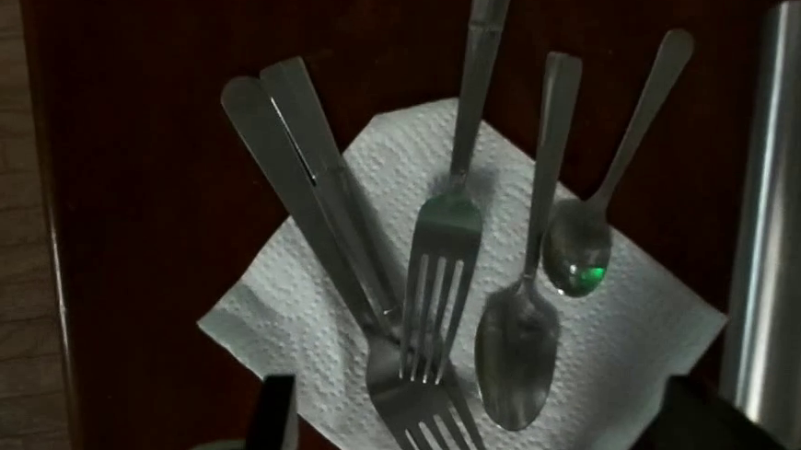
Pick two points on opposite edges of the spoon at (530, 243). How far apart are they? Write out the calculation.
Actual size ≈ 16.0 cm
Edge pixels: (504, 428), (558, 54)
Apparent size = √((558 − 504)² + (428 − 54)²) = 378 px
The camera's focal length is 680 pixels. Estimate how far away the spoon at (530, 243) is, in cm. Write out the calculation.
Depth = focal length × actual size / apparent size = 680 × 16.0 / 378 = 28.8 cm
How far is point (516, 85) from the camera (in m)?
0.285
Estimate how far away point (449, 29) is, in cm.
28.6
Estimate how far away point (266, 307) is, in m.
0.274
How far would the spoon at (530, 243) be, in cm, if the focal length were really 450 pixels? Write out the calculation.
Depth = focal length × actual size / apparent size = 450 × 16.0 / 378 = 19.0 cm
